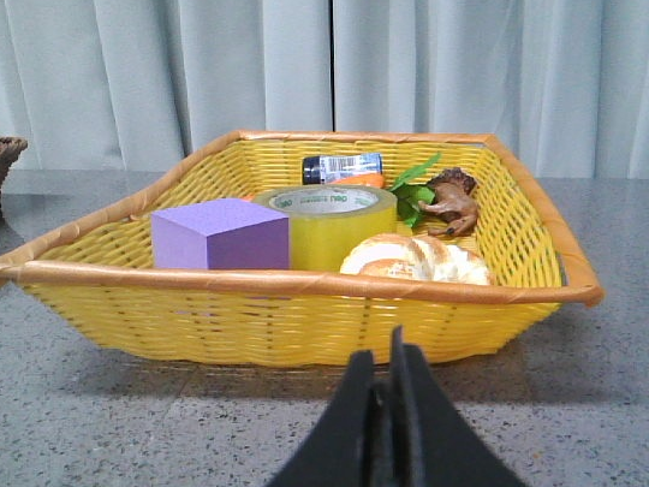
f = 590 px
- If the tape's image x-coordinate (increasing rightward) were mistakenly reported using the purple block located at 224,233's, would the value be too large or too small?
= too small
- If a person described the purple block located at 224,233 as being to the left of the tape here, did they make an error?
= no
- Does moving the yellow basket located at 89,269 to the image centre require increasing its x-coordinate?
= yes
